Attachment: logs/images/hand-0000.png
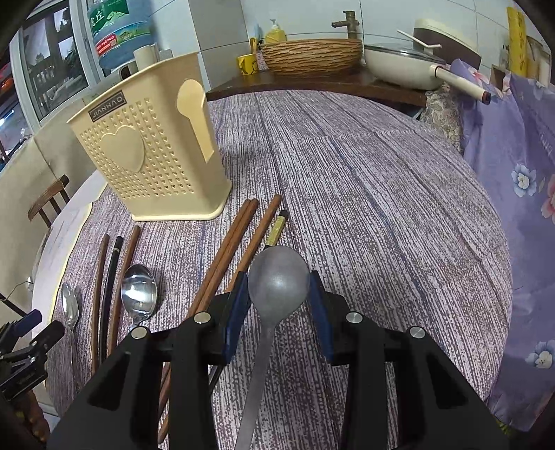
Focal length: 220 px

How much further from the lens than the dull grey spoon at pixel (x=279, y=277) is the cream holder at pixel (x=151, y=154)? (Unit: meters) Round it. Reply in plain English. The depth of the cream holder at pixel (x=151, y=154) exceeds that of the dull grey spoon at pixel (x=279, y=277) by 0.04 m.
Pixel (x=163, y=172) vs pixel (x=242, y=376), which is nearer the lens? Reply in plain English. From the camera's viewpoint, the closer of pixel (x=163, y=172) and pixel (x=242, y=376) is pixel (x=242, y=376).
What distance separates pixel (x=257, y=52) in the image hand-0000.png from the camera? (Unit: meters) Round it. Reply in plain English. The distance from the camera to pixel (x=257, y=52) in the image hand-0000.png is 0.78 m.
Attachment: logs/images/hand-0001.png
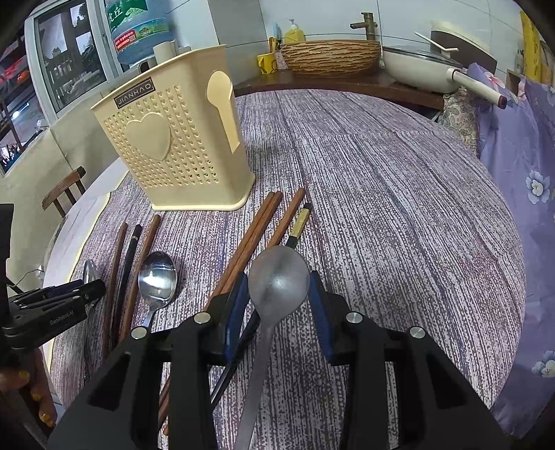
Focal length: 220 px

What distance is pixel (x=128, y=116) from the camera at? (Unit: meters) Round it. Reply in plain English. Along the camera's viewing axis, pixel (x=128, y=116) is 0.14 m out.
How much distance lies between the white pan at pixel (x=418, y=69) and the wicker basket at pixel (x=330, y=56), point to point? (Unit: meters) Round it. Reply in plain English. The actual distance between the white pan at pixel (x=418, y=69) and the wicker basket at pixel (x=330, y=56) is close to 0.27 m.
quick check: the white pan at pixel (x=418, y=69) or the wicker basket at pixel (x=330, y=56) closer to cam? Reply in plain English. In the comparison between the white pan at pixel (x=418, y=69) and the wicker basket at pixel (x=330, y=56), the closer to the camera is the white pan.
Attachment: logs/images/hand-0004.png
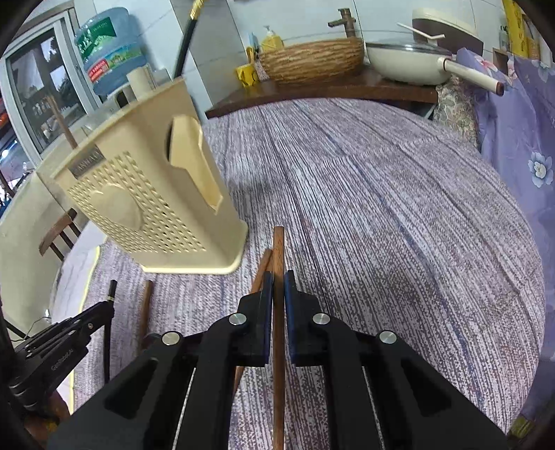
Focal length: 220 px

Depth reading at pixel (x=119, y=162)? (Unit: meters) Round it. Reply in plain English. Looking through the camera, pixel (x=119, y=162) is about 0.10 m away.
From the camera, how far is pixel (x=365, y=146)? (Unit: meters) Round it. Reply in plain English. Pixel (x=365, y=146) is at a depth of 0.27 m.
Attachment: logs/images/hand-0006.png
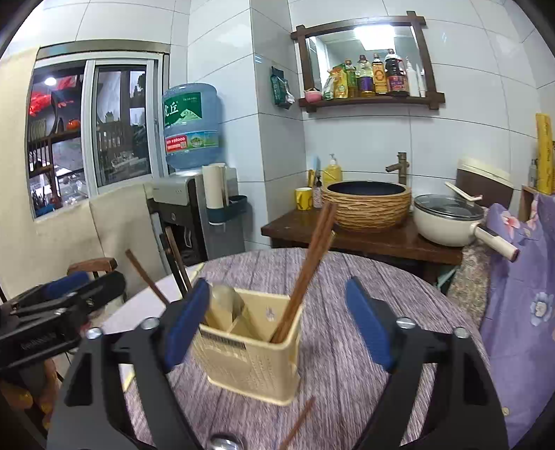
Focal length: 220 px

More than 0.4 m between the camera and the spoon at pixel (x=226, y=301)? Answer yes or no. no
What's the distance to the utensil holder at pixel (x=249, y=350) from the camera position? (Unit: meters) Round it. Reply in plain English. In camera coordinates, the utensil holder at pixel (x=249, y=350) has a depth of 0.18 m.
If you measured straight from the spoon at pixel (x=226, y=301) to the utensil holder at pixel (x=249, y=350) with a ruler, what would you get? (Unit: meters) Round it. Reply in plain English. The actual distance between the spoon at pixel (x=226, y=301) and the utensil holder at pixel (x=249, y=350) is close to 0.07 m.
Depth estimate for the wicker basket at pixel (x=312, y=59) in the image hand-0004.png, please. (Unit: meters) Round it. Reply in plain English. As far as I can tell, the wicker basket at pixel (x=312, y=59) in the image hand-0004.png is 0.48 m from the camera.
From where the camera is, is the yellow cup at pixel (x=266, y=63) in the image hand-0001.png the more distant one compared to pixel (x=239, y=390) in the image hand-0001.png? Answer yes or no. yes
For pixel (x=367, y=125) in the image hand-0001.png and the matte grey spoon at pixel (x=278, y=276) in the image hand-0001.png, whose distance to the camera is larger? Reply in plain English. Of pixel (x=367, y=125) in the image hand-0001.png and the matte grey spoon at pixel (x=278, y=276) in the image hand-0001.png, the camera is farther from pixel (x=367, y=125) in the image hand-0001.png.
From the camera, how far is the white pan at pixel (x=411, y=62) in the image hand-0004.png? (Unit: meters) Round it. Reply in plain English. The white pan at pixel (x=411, y=62) in the image hand-0004.png sits 0.35 m from the camera.
